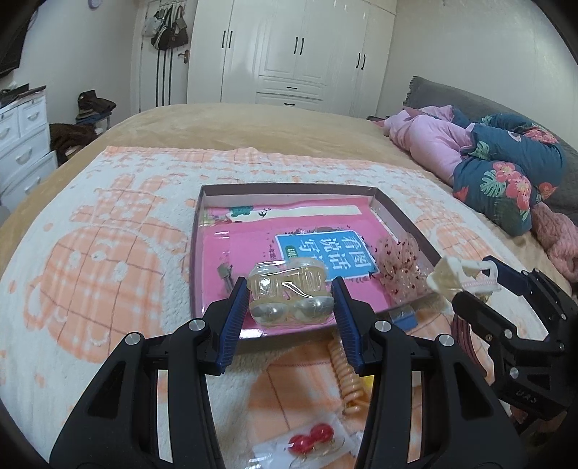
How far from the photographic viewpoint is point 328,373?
0.531 ft

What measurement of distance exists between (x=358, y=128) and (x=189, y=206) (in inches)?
46.42

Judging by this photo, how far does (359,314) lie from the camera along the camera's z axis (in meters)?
0.084

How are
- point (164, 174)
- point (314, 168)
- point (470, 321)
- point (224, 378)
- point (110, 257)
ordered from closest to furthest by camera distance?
point (470, 321), point (224, 378), point (110, 257), point (164, 174), point (314, 168)

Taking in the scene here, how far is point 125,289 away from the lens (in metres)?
0.182

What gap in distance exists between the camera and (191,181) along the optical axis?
372mm

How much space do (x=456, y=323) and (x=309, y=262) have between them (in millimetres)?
234

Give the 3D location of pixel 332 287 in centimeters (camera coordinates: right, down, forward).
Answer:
(2.3, 3.0, 11.0)

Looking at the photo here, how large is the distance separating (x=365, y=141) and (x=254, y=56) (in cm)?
192.4

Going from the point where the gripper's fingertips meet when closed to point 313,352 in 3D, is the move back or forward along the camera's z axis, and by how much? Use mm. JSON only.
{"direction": "forward", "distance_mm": 48}

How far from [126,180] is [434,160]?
0.971 m

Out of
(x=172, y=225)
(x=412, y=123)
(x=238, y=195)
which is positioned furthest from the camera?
(x=412, y=123)

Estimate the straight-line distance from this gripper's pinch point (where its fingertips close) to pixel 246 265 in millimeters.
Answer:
124

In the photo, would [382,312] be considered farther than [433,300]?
No

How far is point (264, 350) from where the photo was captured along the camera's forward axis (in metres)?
0.172

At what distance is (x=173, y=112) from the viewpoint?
96.9 centimetres

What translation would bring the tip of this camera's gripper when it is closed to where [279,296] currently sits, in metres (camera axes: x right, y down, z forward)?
(-0.004, -0.003, -0.028)

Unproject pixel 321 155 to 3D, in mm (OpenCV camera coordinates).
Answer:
(93, -209, 600)

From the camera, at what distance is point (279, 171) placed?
1.460 feet

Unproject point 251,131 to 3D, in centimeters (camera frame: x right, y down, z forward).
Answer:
(-12.9, -34.1, 71.4)

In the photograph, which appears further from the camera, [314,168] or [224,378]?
[314,168]

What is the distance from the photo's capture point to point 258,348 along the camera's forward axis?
0.164m

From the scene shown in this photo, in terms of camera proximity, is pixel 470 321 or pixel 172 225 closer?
pixel 470 321

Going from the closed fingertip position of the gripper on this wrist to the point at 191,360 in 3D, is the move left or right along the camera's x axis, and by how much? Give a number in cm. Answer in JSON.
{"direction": "left", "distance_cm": 3.1}

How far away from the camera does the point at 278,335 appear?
0.501 feet

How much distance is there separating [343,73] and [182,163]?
260.1cm

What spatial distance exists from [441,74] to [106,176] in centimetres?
256.9
